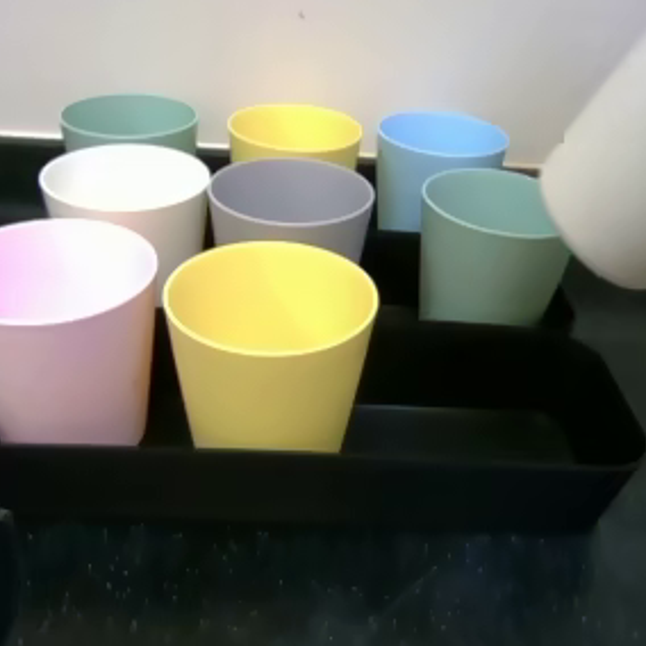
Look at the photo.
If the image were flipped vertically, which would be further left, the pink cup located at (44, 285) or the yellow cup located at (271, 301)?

The pink cup.

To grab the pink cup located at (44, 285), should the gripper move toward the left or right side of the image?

Left.

